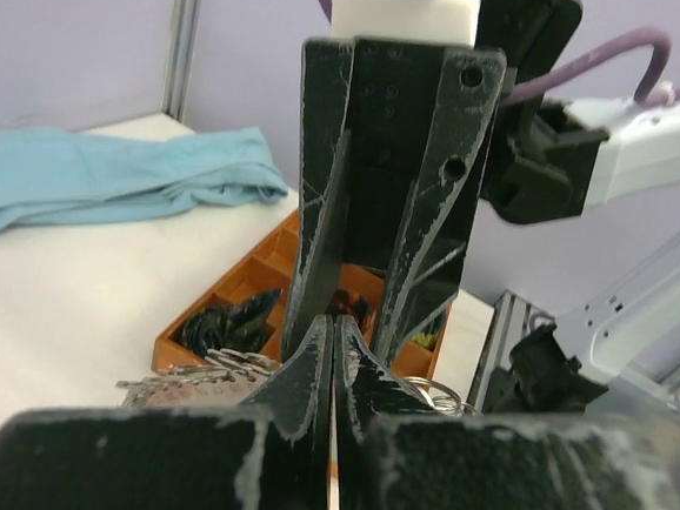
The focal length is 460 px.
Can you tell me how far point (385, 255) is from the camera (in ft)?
0.69

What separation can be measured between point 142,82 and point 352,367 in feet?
2.89

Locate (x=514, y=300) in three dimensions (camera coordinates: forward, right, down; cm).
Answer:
(78.5, 30.0, 7.8)

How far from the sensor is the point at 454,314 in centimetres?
70.1

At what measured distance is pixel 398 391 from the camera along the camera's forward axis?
86 millimetres

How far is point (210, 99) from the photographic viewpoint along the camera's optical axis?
0.89 meters

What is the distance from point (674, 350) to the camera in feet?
2.36

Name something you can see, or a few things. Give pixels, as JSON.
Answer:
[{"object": "keys", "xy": [187, 386]}]

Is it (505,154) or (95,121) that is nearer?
(505,154)

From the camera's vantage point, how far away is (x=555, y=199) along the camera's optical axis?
0.886 feet

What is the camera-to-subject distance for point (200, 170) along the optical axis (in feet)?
2.20

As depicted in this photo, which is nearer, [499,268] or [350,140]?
[350,140]

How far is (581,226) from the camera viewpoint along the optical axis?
27.79 inches

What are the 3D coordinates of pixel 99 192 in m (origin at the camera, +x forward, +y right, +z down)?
(0.583, -0.306, -0.080)

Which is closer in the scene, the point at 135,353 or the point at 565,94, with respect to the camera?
the point at 135,353

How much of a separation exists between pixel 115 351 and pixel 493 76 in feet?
1.42

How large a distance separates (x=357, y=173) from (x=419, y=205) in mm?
41

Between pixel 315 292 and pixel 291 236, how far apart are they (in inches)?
18.23
